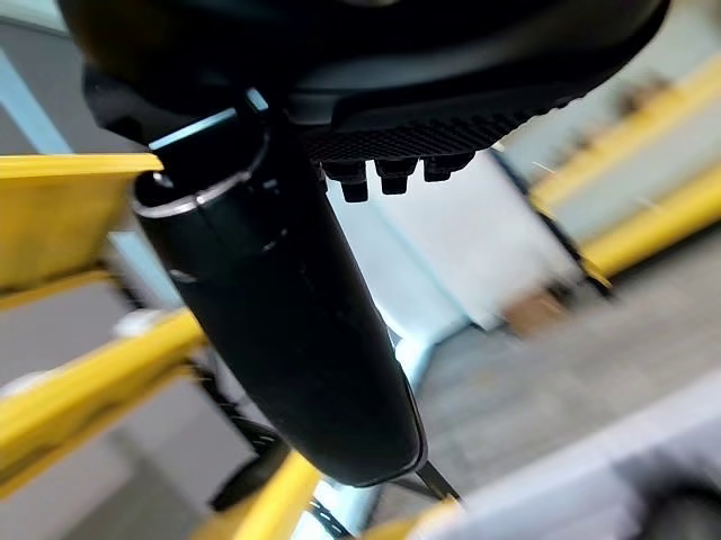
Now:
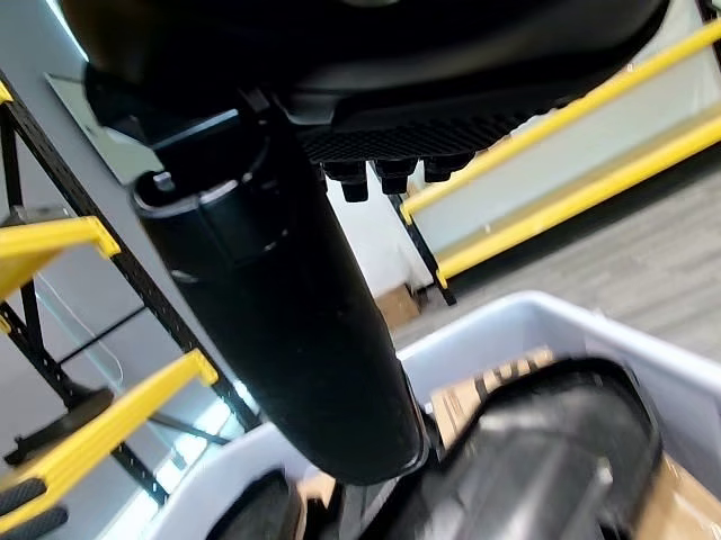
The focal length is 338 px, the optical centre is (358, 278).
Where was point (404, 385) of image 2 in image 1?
on the gripper
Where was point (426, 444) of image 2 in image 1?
on the gripper
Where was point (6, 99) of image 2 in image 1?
hidden
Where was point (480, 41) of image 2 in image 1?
on the gripper
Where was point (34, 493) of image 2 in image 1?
out of view
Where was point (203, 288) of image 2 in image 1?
on the gripper
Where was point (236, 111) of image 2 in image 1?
on the gripper
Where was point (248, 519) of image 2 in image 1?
out of view
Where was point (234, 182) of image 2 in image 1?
on the gripper
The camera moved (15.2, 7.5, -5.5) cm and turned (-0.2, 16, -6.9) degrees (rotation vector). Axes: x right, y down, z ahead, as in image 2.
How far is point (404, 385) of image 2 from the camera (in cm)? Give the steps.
Same point in image 1: it moves with the camera, so can't triangulate
Depth ≈ 7.9 cm
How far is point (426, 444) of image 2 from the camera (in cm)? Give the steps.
Same point in image 1: it moves with the camera, so can't triangulate
Depth ≈ 9.2 cm
